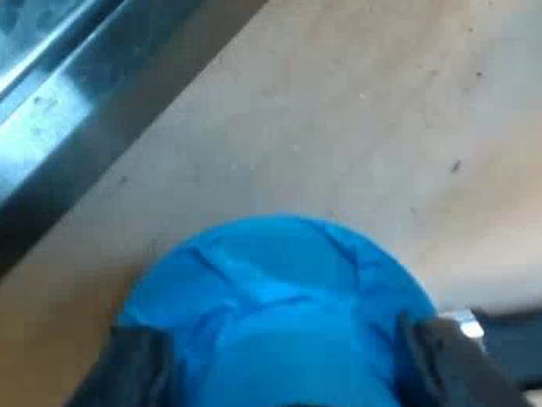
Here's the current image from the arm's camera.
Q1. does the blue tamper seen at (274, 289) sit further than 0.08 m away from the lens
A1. Yes.

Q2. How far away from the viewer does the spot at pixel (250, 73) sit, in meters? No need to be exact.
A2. ~0.25 m.

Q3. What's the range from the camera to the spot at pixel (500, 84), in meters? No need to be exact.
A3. ~0.26 m.

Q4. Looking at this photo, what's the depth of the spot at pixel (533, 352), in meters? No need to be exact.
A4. ~0.23 m.

